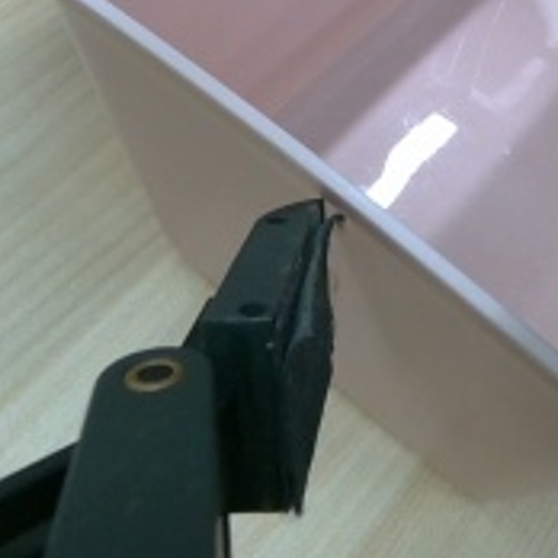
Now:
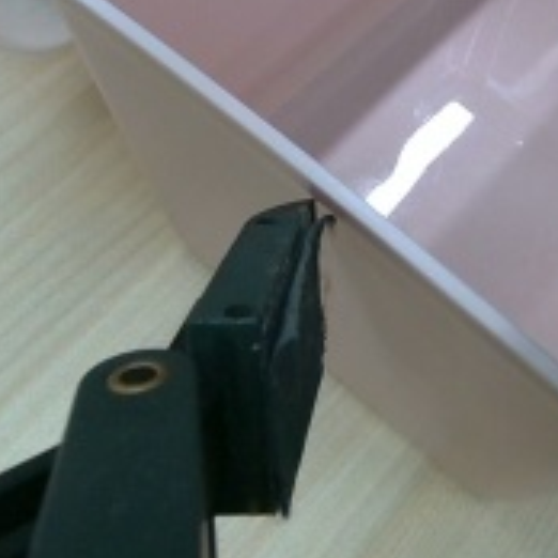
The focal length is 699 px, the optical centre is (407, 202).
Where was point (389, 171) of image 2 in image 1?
[376, 180]
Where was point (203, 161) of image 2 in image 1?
[203, 164]
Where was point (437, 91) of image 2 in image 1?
[422, 101]
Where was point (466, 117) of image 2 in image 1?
[450, 127]
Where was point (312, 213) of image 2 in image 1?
[322, 212]
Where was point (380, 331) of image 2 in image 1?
[377, 329]
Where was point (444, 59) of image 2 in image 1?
[433, 68]
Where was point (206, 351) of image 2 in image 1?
on the gripper
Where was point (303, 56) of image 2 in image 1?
[294, 65]
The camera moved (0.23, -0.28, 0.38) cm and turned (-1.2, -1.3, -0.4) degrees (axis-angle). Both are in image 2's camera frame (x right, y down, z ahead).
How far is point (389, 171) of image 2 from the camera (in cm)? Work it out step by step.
In image 1: (376, 180)
Lens distortion: small
Corrected for the turn = (376, 180) rotated by (1.2, 1.3, 0.4) degrees = (392, 165)
Parallax in y = 165 - 171 = -6 px, too small to triangulate
Depth: about 24.0 cm
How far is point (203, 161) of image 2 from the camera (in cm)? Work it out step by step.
In image 1: (203, 164)
Lens distortion: small
Corrected for the turn = (203, 164) rotated by (1.2, 1.3, 0.4) degrees = (220, 148)
Parallax in x = 220 - 203 = 17 px
Pixels from centre = 220 - 407 = -187 px
Depth = (focal length * move right - pixels from centre * move ahead) / parallax = (699 * 0.23 - (-187) * 0.38) / 17 = (160.77 - (-71.06)) / 17 = 231.83 / 17 = 13.6 cm
